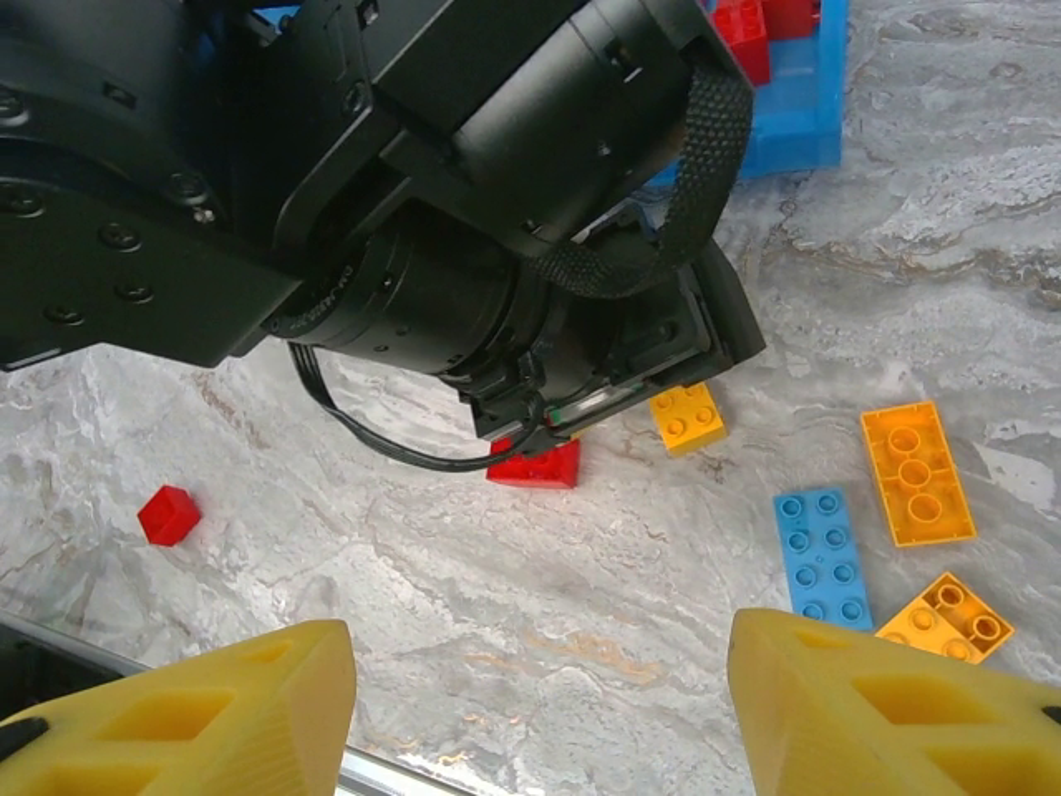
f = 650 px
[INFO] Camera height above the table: 13.7 inches.
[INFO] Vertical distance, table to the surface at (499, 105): 10.4 inches.
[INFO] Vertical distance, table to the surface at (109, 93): 12.0 inches.
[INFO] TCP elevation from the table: 10.0 inches.
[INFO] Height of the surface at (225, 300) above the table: 10.7 inches.
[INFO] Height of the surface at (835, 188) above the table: 0.0 inches.
